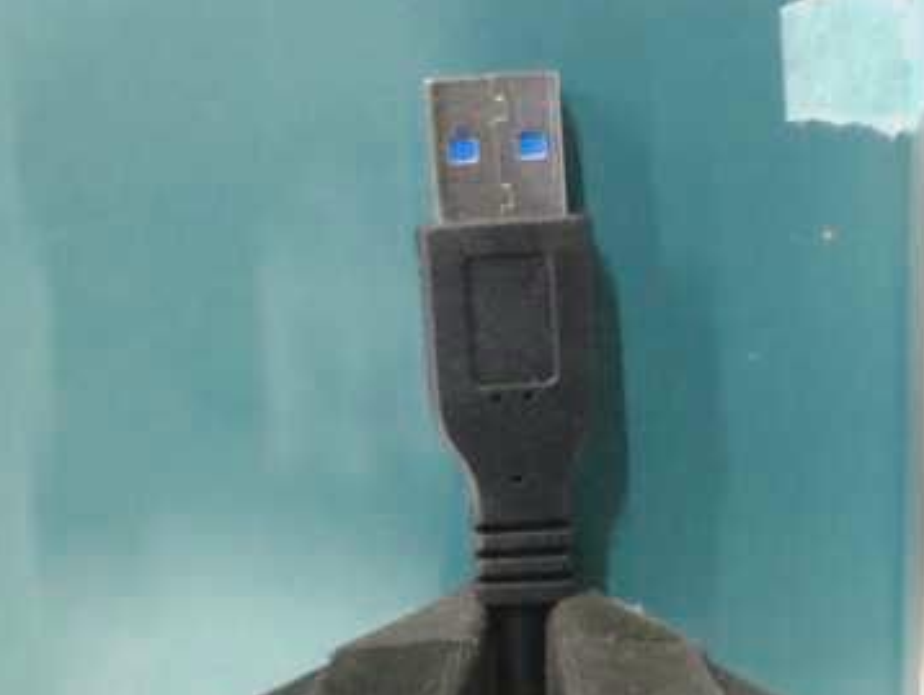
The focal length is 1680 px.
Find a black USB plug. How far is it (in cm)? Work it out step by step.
Location: (502, 251)
Endpoints: (491, 75), (534, 602)
Size in the image = sqrt((534 - 491)^2 + (602 - 75)^2) = 529 px
Physical size: about 4.8 cm
Depth = focal length * physical size / size in the image = 1680 * 4.8 / 529 = 15.2 cm
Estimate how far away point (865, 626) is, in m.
0.165
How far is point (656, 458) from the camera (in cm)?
16.0
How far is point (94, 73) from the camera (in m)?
0.149
